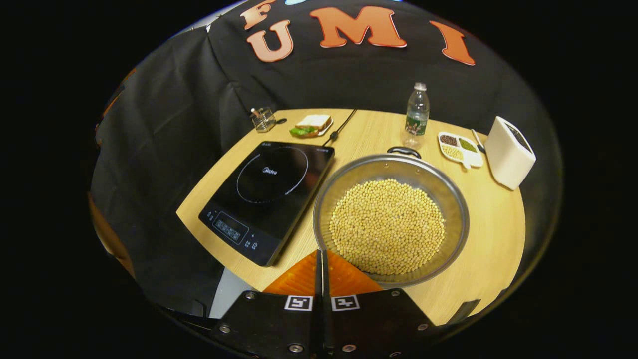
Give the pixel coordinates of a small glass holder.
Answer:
[263,119]

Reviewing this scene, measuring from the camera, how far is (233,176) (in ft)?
1.276

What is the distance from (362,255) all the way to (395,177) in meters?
0.179

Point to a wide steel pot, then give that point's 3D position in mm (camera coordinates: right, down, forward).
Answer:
(349, 172), at (61, -47, 289)

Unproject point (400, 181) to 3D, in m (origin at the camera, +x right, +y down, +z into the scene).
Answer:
(0.167, -0.030, 0.292)

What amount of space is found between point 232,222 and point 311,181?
7.34 inches

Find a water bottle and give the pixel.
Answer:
(416, 114)

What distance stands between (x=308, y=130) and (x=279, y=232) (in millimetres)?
387

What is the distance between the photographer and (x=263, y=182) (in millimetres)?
349

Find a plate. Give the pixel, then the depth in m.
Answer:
(327, 127), 0.526 m

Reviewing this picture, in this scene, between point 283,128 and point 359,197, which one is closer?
point 359,197

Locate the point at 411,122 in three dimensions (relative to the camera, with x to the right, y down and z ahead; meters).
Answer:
(0.240, -0.206, 0.323)

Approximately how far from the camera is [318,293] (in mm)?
76

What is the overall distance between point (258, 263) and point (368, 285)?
0.208m

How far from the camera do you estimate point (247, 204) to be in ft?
1.046

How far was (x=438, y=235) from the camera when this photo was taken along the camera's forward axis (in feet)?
0.695

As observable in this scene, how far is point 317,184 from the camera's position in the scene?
32.0 centimetres

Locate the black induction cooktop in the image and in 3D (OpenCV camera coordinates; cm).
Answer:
(269, 192), at (-9.4, -0.7, 32.8)

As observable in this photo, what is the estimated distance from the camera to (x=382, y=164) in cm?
28.5

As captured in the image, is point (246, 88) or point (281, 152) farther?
point (246, 88)

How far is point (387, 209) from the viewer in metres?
0.271

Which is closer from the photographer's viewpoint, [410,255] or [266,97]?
[410,255]

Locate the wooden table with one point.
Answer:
(493,234)
